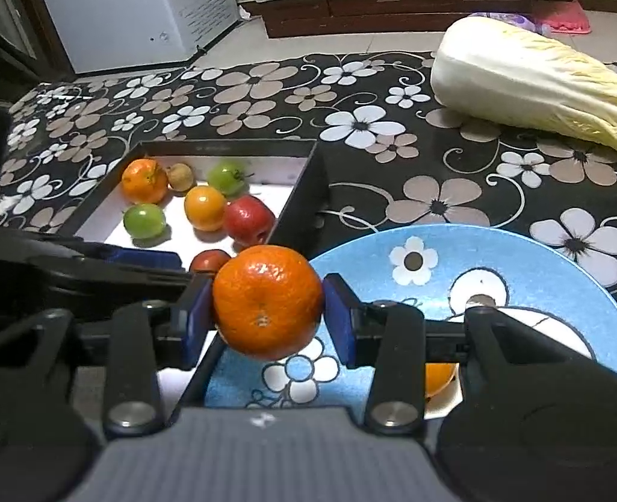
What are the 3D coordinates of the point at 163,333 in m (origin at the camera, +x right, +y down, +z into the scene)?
(-0.032, 0.019, 0.096)

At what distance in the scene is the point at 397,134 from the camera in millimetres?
375

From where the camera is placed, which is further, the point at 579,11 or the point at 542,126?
the point at 579,11

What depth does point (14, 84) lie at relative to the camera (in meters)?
1.213

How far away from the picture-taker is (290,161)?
0.329m

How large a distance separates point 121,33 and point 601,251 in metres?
2.112

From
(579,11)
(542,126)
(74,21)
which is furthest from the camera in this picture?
(74,21)

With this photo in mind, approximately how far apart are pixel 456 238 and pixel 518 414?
0.193 meters

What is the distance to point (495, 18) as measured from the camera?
1371mm

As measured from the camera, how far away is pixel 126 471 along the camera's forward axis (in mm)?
48

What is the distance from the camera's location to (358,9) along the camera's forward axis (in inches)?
62.95

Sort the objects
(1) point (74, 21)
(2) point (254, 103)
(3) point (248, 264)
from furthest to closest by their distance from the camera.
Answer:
(1) point (74, 21)
(2) point (254, 103)
(3) point (248, 264)

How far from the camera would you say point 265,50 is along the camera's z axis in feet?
5.761

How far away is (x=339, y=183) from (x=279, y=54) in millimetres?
1552

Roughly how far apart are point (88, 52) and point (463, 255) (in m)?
2.290

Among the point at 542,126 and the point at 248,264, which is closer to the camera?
the point at 248,264

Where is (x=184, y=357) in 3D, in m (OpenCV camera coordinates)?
(-0.027, 0.025, 0.097)

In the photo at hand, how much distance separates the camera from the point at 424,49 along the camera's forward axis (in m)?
1.473

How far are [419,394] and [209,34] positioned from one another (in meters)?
2.160

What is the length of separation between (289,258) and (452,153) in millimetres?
250

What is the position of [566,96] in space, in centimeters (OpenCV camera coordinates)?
(20.2, -10.8, 28.7)

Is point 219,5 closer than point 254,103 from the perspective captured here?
No

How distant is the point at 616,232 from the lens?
25.0 centimetres
